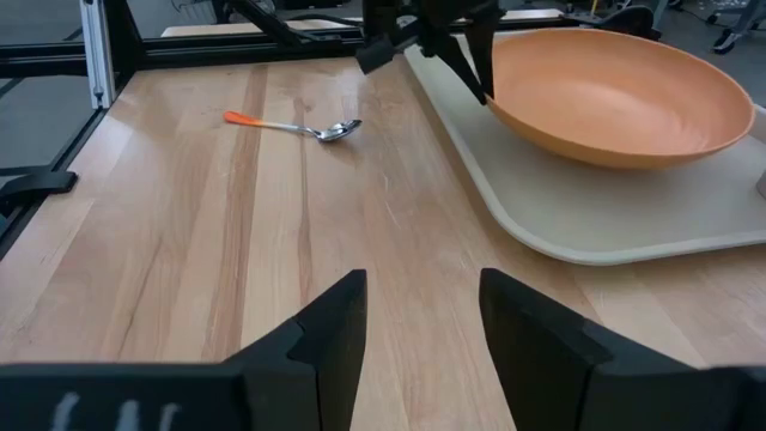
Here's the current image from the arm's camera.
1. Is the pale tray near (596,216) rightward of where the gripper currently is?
Yes.
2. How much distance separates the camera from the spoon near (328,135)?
Around 38.9cm.
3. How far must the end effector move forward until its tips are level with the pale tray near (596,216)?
Around 19.7cm.
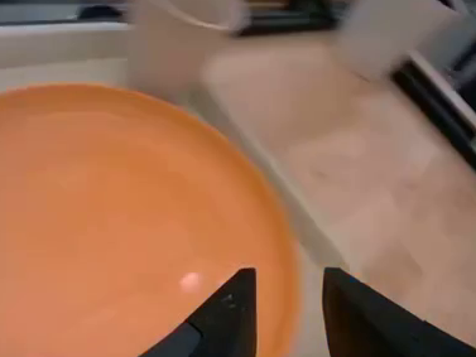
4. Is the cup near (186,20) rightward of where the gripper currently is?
No.
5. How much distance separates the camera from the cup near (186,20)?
Around 28.6cm.
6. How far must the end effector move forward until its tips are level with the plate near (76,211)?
Around 17.7cm.
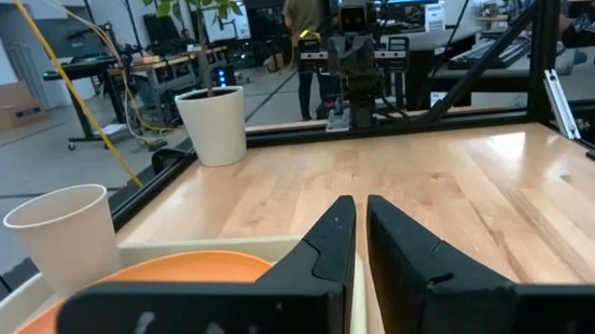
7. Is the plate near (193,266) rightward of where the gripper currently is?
No.
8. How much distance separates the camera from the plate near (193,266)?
Around 37.4cm.
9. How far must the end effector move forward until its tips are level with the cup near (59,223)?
Around 17.8cm.
